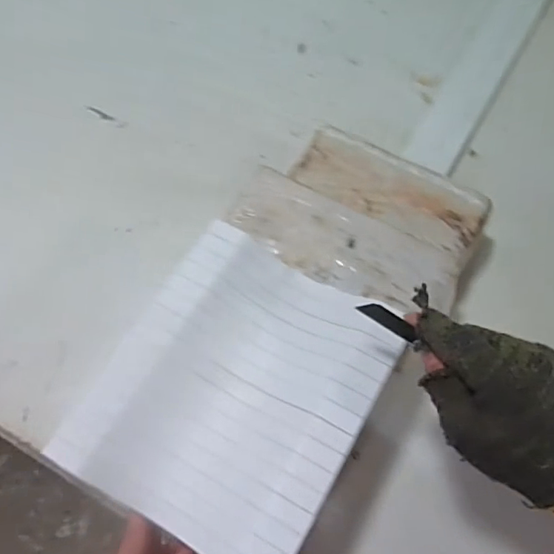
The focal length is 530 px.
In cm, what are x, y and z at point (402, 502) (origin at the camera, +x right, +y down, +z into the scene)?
(12.1, 21.8, 49.7)

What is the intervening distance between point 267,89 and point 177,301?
405 mm

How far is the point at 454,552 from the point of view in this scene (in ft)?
1.553

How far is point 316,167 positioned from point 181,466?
33.9cm

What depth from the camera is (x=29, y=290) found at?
611 mm

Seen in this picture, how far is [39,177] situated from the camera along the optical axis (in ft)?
2.230

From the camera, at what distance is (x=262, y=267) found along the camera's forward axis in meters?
0.455

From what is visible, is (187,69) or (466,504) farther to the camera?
(187,69)

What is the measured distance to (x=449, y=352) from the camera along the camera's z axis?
328 millimetres

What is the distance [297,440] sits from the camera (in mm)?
392

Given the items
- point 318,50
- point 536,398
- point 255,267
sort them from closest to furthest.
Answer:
point 536,398
point 255,267
point 318,50

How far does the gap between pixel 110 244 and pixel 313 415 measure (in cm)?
35.1

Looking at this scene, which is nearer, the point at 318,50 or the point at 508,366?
the point at 508,366

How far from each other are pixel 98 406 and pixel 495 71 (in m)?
0.630

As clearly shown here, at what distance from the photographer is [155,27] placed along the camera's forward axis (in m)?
0.780

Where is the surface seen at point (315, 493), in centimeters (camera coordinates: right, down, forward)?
(2.7, 15.4, 36.8)

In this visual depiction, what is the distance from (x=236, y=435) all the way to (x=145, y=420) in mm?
70

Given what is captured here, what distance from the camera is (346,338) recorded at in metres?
0.417

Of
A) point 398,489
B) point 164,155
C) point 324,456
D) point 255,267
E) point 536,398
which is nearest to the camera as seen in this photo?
point 536,398

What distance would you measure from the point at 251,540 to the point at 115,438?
4.91 inches

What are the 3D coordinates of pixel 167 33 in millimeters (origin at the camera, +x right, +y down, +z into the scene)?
(-153, -342, 775)

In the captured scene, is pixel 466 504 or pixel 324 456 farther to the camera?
pixel 466 504

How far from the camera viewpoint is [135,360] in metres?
0.422
